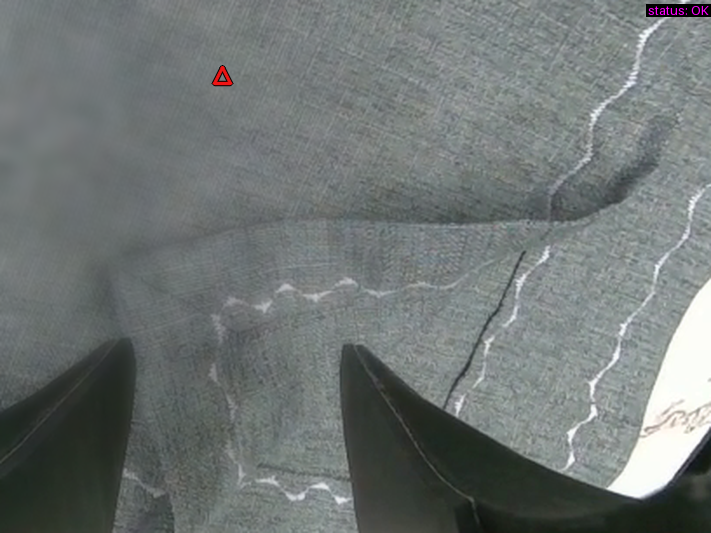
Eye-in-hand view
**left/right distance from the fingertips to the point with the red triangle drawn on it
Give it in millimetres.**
3 millimeters to the left

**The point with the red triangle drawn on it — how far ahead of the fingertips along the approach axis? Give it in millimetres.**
59 millimeters

